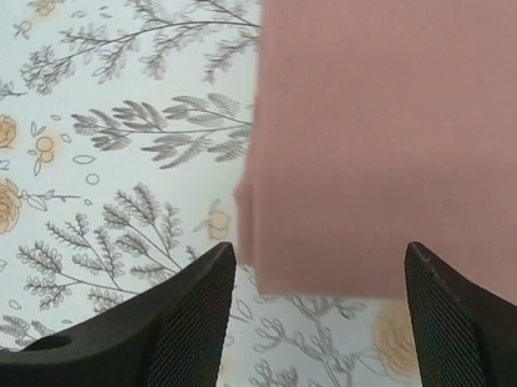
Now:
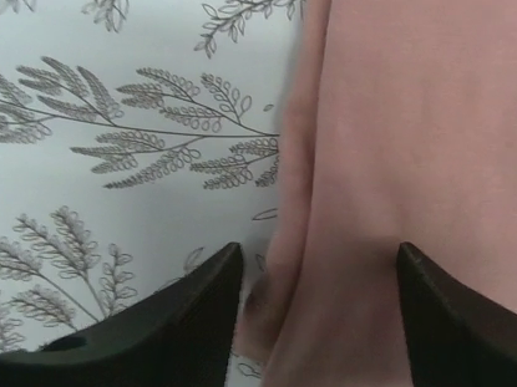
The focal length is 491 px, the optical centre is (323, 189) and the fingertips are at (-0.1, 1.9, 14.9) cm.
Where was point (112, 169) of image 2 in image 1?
[164, 158]
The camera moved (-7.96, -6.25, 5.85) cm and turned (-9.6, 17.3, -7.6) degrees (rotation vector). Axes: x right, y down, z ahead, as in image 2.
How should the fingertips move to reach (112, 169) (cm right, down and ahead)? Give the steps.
Match in image 1: (164, 158)
Lens distortion: small
With the camera's turn undone = (164, 158) rotated by (9.6, -17.3, 7.6) degrees = (-19, 24)
Parallax in y = 24 - 169 = -145 px
Pixels from centre = 24 - 189 = -165 px
Depth = (focal length · move down - pixels from centre · move ahead) / parallax = (491 · (-6.25) - (-165) · 5.85) / (-145) = (-3068.75 - (-965.25)) / (-145) = -2103.5 / (-145) = 14.5 cm
Right of the camera = (x - centre x) · depth / focal length = (112 - 323) · 14.5 / 491 = -6.2 cm
Down from the camera = (y - centre y) · depth / focal length = (169 - 189) · 14.5 / 491 = -0.6 cm
From the fingertips = (right, down, depth) - fingertips = (-6.2, -0.6, 14.5) - (-0.1, 1.9, 14.9) = (-6.1, -2.5, -0.4) cm
Is that point where the fingertips would close? no
